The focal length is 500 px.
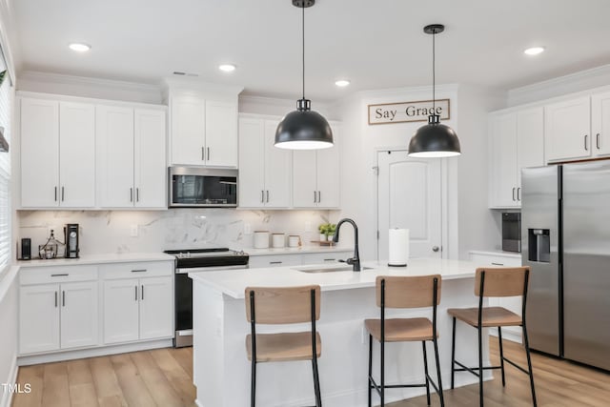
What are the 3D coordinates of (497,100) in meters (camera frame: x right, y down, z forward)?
(2.14, -1.15, 5.58)

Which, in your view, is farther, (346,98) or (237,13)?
(346,98)

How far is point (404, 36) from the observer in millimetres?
3900

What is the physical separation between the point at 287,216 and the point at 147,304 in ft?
6.66

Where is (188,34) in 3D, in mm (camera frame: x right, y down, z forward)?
(-893, -1290, 3824)

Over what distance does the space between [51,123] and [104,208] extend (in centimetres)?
91

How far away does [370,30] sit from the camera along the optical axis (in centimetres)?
378

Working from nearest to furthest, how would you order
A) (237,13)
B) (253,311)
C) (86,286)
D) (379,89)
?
(253,311), (237,13), (86,286), (379,89)

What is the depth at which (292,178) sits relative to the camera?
5797 millimetres

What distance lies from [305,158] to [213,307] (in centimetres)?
305

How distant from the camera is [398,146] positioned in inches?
217

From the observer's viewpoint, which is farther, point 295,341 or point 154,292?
point 154,292

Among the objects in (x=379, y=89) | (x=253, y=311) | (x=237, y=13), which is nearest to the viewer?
(x=253, y=311)

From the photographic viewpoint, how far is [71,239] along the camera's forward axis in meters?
4.75

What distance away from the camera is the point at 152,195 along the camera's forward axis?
5.04 m

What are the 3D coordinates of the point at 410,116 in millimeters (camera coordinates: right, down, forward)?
(1150, -947, 5457)

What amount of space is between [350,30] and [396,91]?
6.02ft

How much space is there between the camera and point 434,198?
543 cm

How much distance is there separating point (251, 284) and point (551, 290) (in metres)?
2.91

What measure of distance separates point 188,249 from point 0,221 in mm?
2314

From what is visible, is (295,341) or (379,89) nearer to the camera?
(295,341)

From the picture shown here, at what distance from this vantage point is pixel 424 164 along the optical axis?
5465 millimetres

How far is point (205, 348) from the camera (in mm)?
3279
